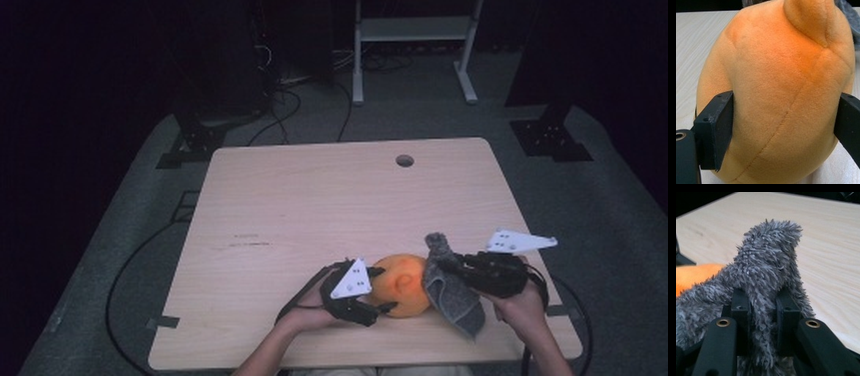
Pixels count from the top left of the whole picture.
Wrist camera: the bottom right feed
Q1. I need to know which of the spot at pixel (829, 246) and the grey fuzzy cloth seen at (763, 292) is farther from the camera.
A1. That's the spot at pixel (829, 246).

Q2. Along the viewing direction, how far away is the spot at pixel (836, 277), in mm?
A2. Somewhere near 282 millimeters.

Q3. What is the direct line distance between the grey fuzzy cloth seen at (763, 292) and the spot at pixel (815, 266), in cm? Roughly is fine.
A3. It comes to 24 centimeters.

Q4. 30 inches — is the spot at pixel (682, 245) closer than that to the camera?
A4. yes

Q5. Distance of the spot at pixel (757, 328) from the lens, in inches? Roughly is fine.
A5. Approximately 3 inches.

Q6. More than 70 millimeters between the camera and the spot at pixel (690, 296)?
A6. yes

